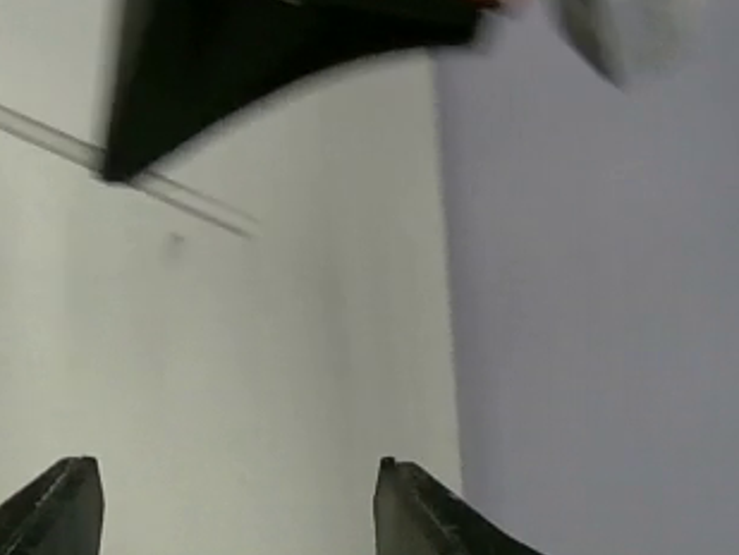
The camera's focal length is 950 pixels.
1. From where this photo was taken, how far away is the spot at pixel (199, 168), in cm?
~53.5 cm
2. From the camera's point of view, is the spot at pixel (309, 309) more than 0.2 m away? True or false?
true
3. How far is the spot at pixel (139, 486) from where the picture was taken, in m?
~0.472 m
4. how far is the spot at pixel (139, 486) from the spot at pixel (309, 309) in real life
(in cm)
~16.8 cm
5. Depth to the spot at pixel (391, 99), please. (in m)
~0.684 m
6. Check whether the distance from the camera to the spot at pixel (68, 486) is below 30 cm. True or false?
true
